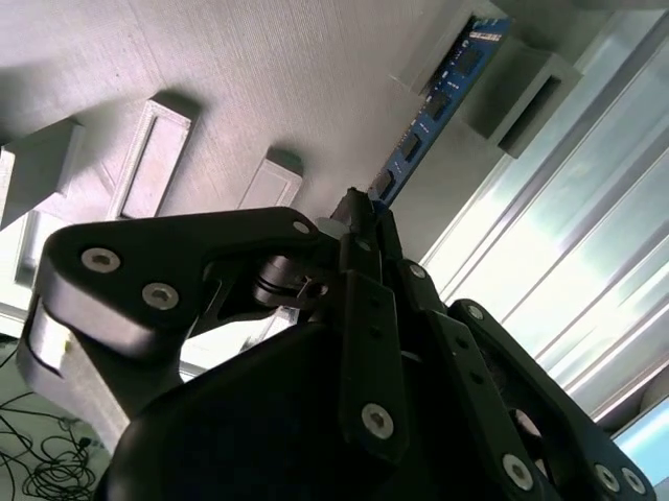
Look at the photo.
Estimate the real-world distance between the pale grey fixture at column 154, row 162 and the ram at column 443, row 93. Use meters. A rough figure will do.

That's roughly 0.11 m.

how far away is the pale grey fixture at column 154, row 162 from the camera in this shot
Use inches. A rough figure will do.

Close to 6 in.

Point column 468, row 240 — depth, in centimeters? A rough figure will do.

Approximately 21 cm.

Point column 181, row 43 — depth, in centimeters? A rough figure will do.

15 cm.

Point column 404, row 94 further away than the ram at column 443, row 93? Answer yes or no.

yes

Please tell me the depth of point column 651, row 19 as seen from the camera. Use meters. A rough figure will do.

0.16 m, roughly.

